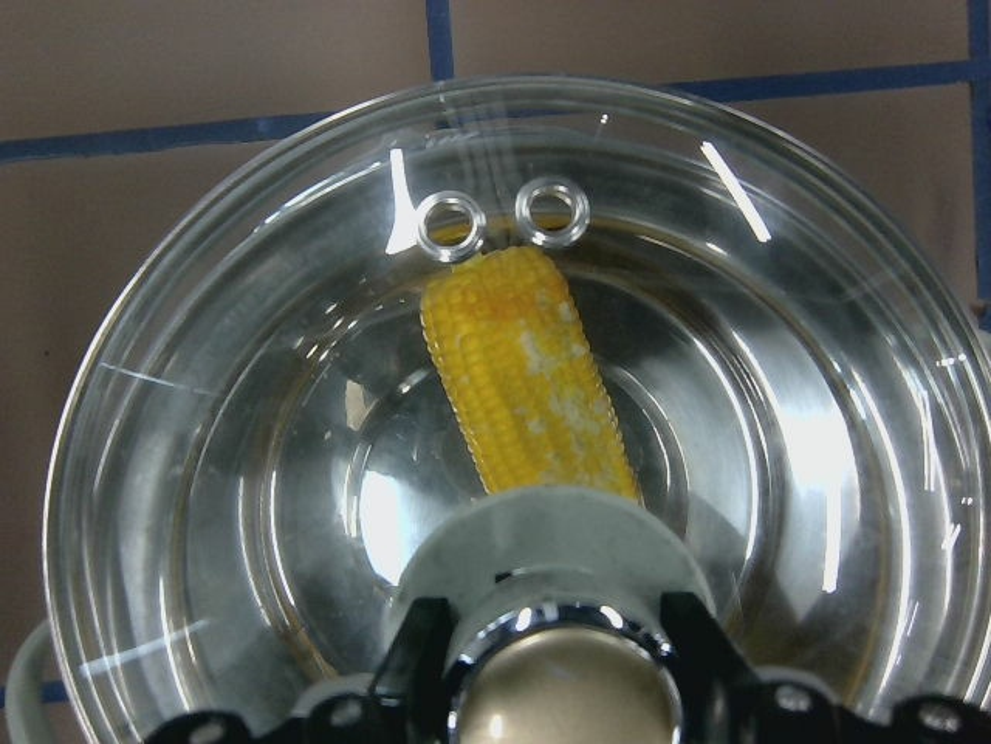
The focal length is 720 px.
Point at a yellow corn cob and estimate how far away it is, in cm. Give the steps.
Pixel: (525, 374)
Endpoints: (456, 417), (595, 364)
Size in the image = sqrt((595 - 456)**2 + (417 - 364)**2) = 149 px
Real size ~ 4.9 cm
Distance = focal length * real size / size in the image = 720 * 4.9 / 149 = 23.7 cm
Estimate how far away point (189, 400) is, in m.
0.202
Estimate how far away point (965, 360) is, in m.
0.189
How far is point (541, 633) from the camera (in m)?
0.132
